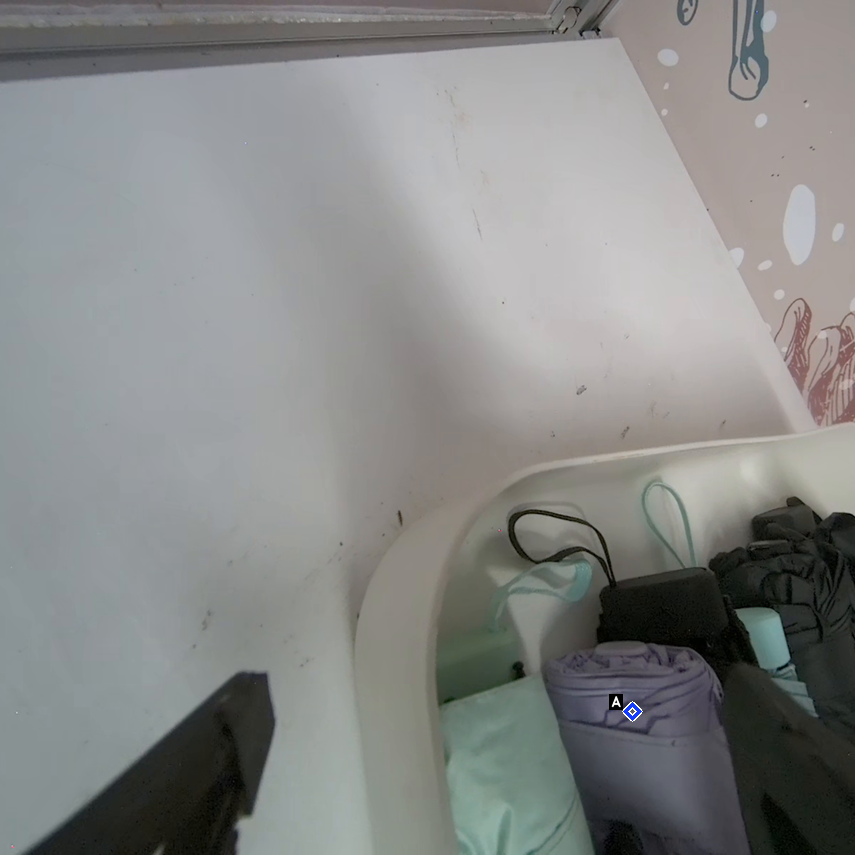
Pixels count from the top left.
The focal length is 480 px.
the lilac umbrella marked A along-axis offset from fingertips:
5.4cm
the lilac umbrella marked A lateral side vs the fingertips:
right
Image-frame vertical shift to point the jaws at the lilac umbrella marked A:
down
